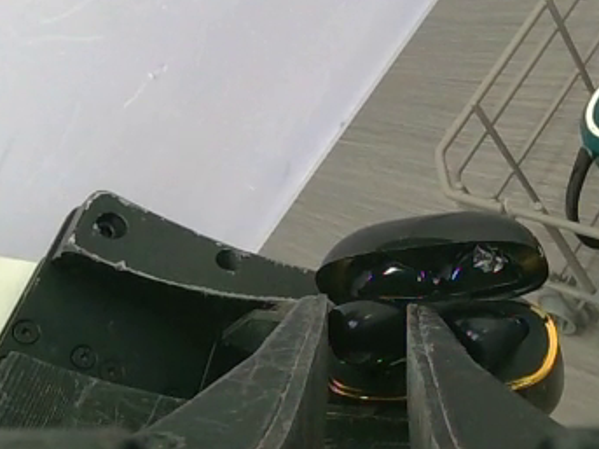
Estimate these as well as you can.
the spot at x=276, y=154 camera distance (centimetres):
78.3
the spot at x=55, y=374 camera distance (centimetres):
15.8
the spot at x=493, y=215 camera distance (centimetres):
15.0
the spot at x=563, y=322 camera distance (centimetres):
43.7
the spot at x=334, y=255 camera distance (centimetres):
16.0
